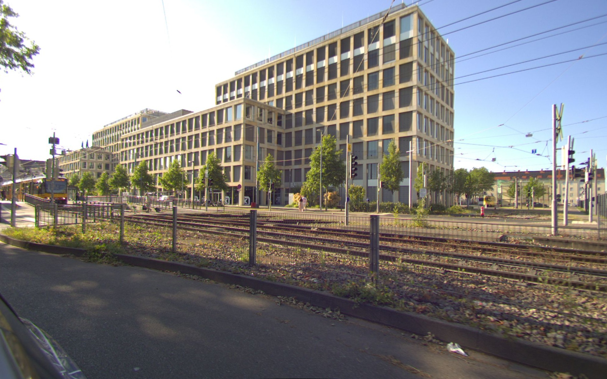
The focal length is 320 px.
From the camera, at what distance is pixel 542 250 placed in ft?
26.4

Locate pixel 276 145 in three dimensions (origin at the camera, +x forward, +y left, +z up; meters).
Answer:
(63.39, 4.57, 8.37)

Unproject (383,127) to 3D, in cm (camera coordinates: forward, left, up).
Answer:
(5094, -1367, 964)

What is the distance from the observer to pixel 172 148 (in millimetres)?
74204

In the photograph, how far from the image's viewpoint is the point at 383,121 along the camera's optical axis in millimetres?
51003

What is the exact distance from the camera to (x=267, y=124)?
62115 millimetres

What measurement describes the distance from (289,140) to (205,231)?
53.0 metres

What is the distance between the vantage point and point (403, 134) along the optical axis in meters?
48.2

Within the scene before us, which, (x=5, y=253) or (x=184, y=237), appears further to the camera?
(x=184, y=237)

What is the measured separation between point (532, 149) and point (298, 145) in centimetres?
4174

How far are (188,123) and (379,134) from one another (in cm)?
4197

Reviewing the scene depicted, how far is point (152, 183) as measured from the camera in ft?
232

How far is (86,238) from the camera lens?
30.4ft

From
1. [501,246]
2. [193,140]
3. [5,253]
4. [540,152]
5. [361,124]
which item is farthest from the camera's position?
[193,140]

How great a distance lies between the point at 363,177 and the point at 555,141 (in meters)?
42.0

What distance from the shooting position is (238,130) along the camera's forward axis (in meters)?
58.1

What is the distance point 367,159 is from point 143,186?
158ft

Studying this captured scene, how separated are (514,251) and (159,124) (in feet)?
271

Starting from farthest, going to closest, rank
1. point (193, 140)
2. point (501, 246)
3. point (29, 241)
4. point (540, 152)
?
point (193, 140) → point (540, 152) → point (501, 246) → point (29, 241)

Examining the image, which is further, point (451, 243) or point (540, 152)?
point (540, 152)

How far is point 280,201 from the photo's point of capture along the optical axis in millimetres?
64393

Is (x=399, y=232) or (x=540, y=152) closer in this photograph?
(x=399, y=232)

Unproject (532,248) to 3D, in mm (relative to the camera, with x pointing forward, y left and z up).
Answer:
(9322, -6922, -1721)
